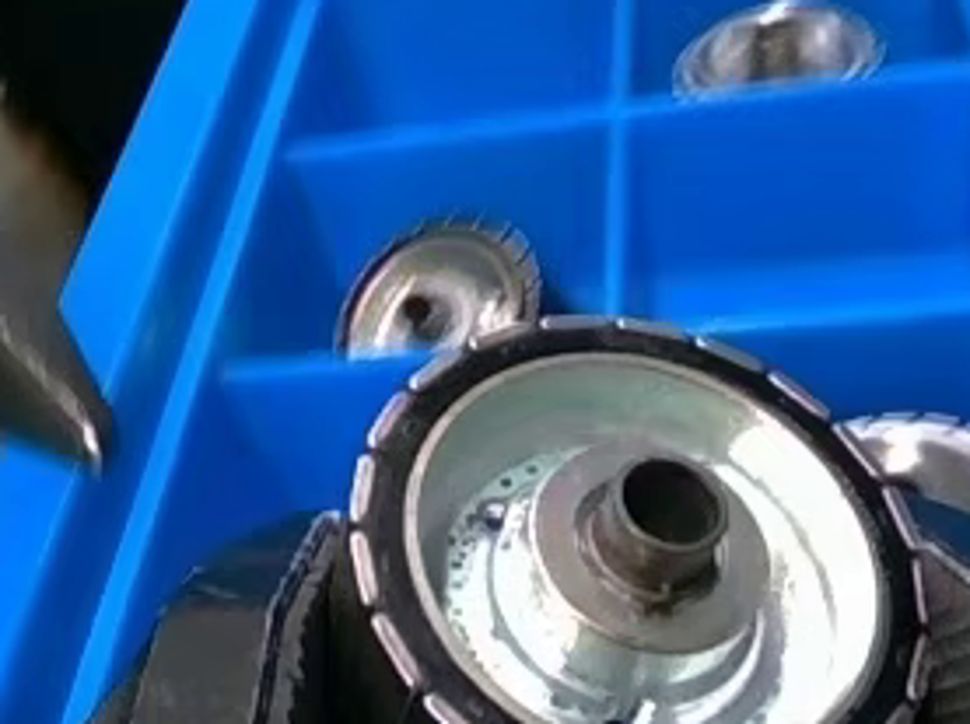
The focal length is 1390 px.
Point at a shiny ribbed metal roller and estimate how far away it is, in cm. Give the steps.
Position in the image: (632, 617)
Edges: (337, 629), (922, 629)
Span in pixels = 922 − 337 = 585 px
True span ≈ 3.5 cm
Depth = focal length × true span ÷ span in pixels = 1390 × 3.5 ÷ 585 = 8.3 cm
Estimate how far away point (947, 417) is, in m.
0.170
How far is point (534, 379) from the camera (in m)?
0.096
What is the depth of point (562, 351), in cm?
9.8
